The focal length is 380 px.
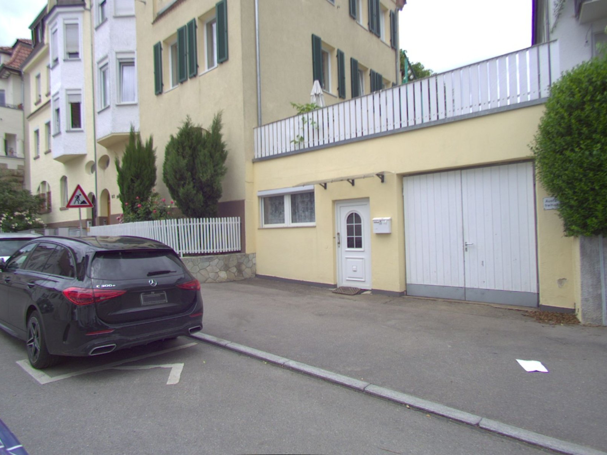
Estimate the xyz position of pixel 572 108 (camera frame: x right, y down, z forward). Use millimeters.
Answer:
(3609, -1554, 5284)

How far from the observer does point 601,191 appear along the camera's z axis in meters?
5.06

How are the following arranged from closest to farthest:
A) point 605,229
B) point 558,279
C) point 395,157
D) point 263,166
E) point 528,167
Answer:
point 605,229 < point 558,279 < point 528,167 < point 395,157 < point 263,166

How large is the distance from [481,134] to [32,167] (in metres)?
25.0

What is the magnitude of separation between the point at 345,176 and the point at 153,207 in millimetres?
6356

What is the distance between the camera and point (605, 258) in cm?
521

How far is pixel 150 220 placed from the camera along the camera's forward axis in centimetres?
1182

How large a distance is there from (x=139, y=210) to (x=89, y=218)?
302 inches

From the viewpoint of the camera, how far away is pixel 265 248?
10.2m

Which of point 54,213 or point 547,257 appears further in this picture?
point 54,213

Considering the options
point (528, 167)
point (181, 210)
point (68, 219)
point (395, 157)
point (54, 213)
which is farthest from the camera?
point (54, 213)

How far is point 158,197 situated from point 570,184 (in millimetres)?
10923

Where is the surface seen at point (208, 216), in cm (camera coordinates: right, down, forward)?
(-250, -27, 980)

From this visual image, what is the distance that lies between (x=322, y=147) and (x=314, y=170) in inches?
21.6

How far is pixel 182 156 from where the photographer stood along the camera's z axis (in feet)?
31.6

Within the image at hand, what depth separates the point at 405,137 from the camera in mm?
7675

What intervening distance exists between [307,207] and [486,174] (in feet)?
13.7

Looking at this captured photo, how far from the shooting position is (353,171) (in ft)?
27.5

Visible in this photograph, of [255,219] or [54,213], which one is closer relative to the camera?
[255,219]

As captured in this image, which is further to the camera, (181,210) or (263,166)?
(181,210)

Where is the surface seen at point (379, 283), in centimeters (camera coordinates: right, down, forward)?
(158, 115, 807)

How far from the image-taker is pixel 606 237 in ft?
17.1

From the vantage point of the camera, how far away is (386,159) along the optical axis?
790cm
